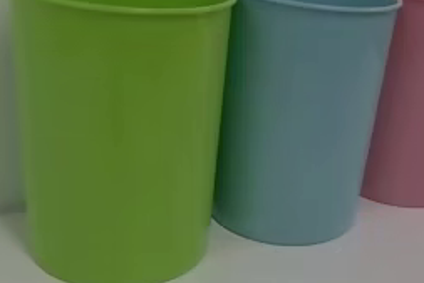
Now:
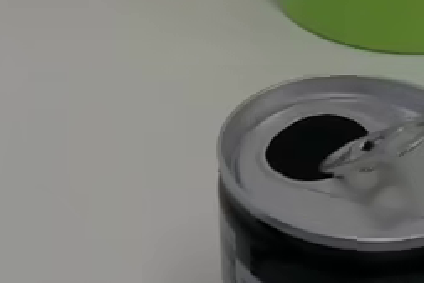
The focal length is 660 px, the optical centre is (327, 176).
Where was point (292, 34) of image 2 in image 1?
[37, 279]
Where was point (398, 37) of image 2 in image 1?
[118, 277]
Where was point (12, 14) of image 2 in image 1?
out of view
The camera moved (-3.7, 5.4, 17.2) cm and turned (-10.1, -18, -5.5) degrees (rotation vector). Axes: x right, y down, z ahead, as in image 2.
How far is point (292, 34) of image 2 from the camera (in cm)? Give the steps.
Match in image 1: (37, 279)
Lens distortion: small
Corrected for the turn = (37, 279) rotated by (10.1, 18, 5.5) degrees = (260, 141)
Parallax in y = 141 − 34 = 107 px
Pixels from centre = 141 − 176 = -35 px
Depth = (focal length × move down − pixels from centre × move ahead) ÷ parallax = (660 × 5.4 − (-35) × 17.2) ÷ 107 = (3564 − (-602)) ÷ 107 = 4166 ÷ 107 = 38.9 cm
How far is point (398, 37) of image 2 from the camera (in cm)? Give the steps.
Match in image 1: (118, 277)
Lens distortion: small
Corrected for the turn = (118, 277) rotated by (10.1, 18, 5.5) degrees = (330, 148)
Parallax in y = 148 − 37 = 111 px
Pixels from centre = 148 − 176 = -28 px
Depth = (focal length × move down − pixels from centre × move ahead) ÷ parallax = (660 × 5.4 − (-28) × 17.2) ÷ 111 = (3564 − (-481.6)) ÷ 111 = 4045.6 ÷ 111 = 36.4 cm
